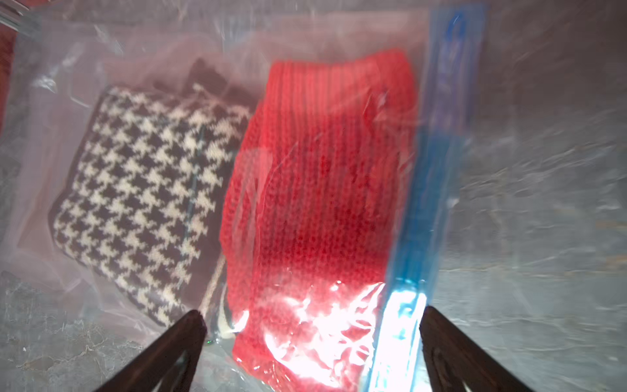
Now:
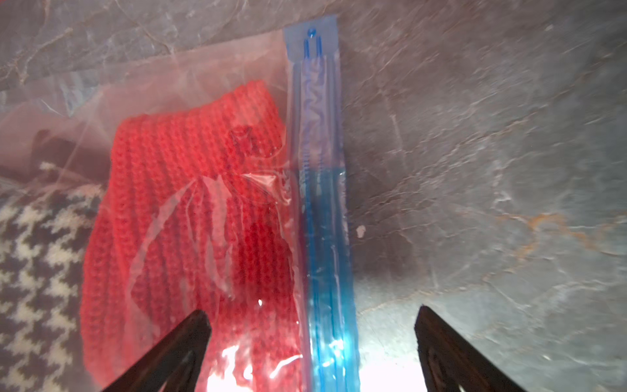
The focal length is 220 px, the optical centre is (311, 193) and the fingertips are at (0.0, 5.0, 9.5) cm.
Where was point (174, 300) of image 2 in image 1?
[293, 208]
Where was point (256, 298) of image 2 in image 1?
[356, 231]
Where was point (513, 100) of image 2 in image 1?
out of view
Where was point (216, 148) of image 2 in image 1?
[353, 98]
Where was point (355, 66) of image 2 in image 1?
[486, 55]
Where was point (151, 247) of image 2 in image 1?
[287, 163]
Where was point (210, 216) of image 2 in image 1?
[338, 152]
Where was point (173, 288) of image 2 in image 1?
[293, 199]
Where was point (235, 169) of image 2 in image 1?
[366, 119]
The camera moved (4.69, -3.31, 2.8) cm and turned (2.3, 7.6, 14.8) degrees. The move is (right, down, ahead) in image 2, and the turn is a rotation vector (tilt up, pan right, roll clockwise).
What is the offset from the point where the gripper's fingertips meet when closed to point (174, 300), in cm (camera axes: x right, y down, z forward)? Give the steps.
Same point in image 1: (293, 208)
Lens distortion: small
Without the rotation = (293, 208) rotated by (-2.3, -7.6, -14.8) degrees = (269, 225)
Shift in x = 269 − 174 = 95 px
Pixels from centre = 269 − 311 = -42 px
Depth = (focal length × move right − pixels from centre × move ahead) / shift = (220 × 4.69 − (-42) × 2.8) / 95 = (1031.8 − (-117.6)) / 95 = 1149.4 / 95 = 12.1 cm
Right of the camera ≈ -7.6 cm
Down from the camera ≈ 5.5 cm
Offset = (right, down, depth) − fingertips = (-7.6, 5.5, 12.1) − (0.0, 5.0, 9.5) = (-7.6, 0.5, 2.6) cm
Between the fingers? no
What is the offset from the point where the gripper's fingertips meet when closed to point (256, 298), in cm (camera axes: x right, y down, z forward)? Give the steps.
Same point in image 1: (356, 231)
Lens distortion: small
Without the rotation = (356, 231) rotated by (-2.3, -7.6, -14.8) degrees = (336, 230)
Shift in x = 336 − 256 = 80 px
Pixels from centre = 336 − 311 = 25 px
Depth = (focal length × move right − pixels from centre × move ahead) / shift = (220 × 4.69 − 25 × 2.8) / 80 = (1031.8 − 70) / 80 = 961.8 / 80 = 12.0 cm
Right of the camera ≈ -3.1 cm
Down from the camera ≈ 5.4 cm
Offset = (right, down, depth) − fingertips = (-3.1, 5.4, 12.0) − (0.0, 5.0, 9.5) = (-3.1, 0.4, 2.5) cm
Between the fingers? no
